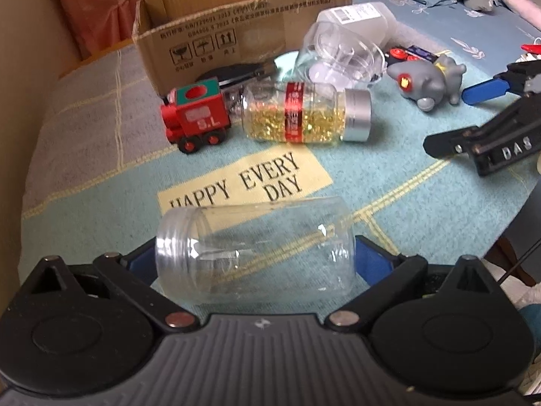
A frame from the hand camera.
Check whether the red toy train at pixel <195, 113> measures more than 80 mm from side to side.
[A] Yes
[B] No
B

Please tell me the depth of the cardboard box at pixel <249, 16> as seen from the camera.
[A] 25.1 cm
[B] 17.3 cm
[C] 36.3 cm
A

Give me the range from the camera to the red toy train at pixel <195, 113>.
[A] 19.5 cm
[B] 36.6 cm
A

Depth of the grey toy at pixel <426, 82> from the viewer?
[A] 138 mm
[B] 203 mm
B

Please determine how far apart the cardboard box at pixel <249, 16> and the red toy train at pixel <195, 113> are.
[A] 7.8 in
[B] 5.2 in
B

